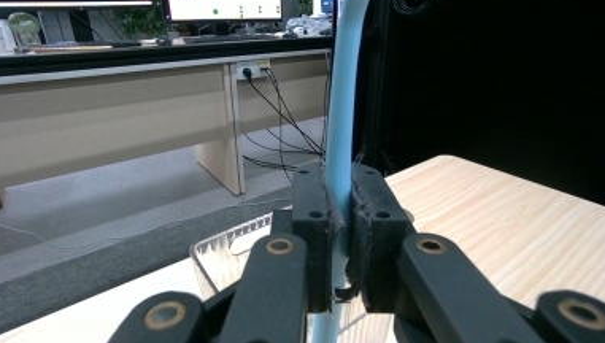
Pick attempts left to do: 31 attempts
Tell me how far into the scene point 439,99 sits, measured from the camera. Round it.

Roughly 4 feet from the viewpoint.

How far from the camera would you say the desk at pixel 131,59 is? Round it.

About 3 feet from the camera.

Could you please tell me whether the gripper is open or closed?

The gripper is closed around an object.

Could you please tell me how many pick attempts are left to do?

There are 31 attempts left to do.

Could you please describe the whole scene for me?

A black gripper holds a long, light blue, rod-like object upright, with a clear plastic container behind it on a light wood-grain surface. In the background there is a long desk with screens on top and black cables hanging from a power socket. The floor is grey, and the area on the right behind the table is very dark.

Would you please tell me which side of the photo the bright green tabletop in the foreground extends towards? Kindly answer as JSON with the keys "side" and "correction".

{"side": "right", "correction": "The tabletop is not bright green; it is a light wood-grain colour."}

